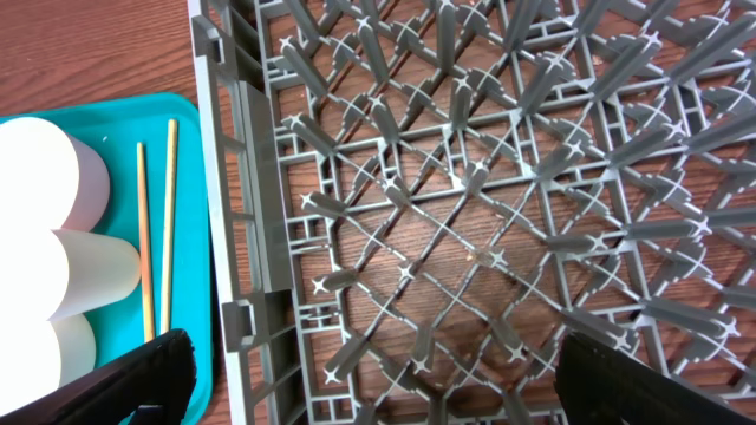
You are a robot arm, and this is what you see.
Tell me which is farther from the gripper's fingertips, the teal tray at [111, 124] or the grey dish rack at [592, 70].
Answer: teal tray
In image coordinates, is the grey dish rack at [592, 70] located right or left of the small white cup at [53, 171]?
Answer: right
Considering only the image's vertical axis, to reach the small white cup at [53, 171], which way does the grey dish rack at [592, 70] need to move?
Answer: down
